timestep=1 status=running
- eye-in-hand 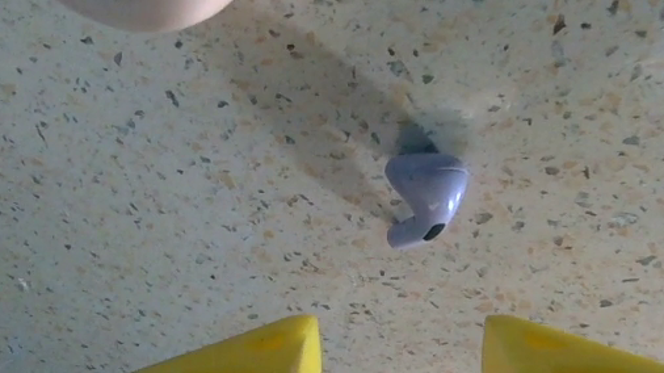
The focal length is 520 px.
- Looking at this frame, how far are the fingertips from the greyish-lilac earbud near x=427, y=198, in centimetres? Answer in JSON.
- {"answer_cm": 2.8}
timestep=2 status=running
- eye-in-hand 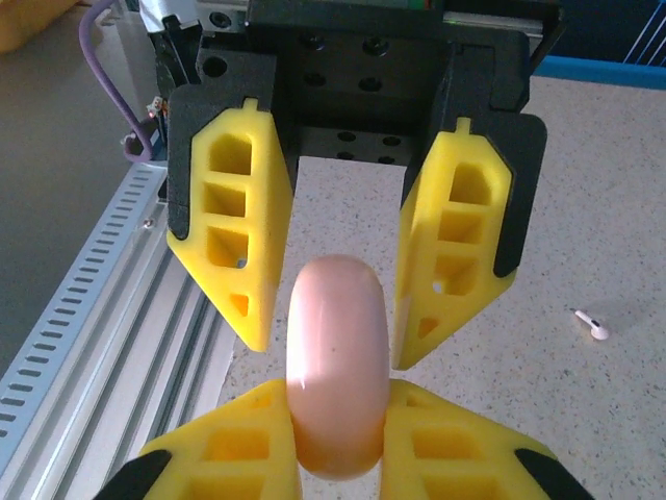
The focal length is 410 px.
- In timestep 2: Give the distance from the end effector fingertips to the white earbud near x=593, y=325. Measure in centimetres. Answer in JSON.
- {"answer_cm": 34.5}
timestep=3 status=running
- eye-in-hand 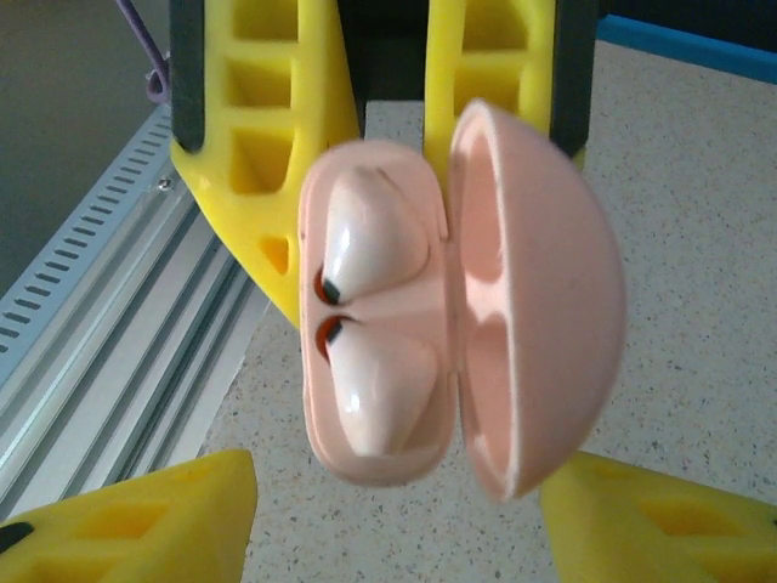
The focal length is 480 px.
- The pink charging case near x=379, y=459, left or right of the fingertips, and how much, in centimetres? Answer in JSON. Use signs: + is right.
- {"right_cm": -0.3}
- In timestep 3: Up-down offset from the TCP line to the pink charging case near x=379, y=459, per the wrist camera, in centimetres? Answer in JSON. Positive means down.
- {"down_cm": -2.7}
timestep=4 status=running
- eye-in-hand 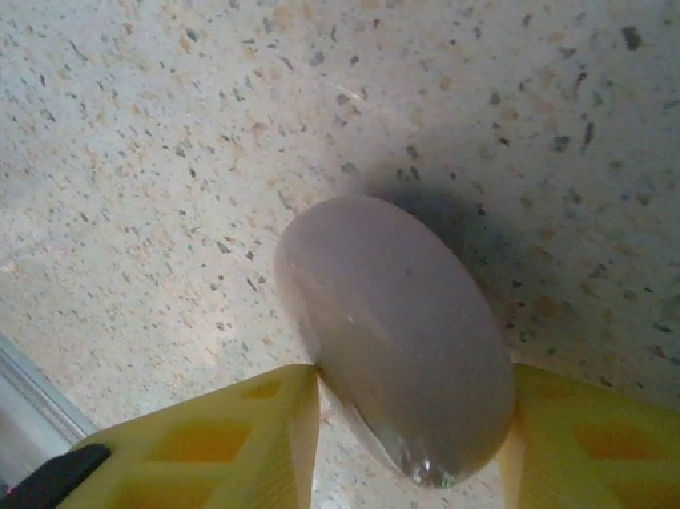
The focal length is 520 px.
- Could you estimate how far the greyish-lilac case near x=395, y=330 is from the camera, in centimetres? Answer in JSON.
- {"answer_cm": 6.7}
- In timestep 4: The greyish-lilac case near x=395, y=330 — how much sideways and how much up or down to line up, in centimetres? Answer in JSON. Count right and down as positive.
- {"right_cm": -0.1, "down_cm": -2.7}
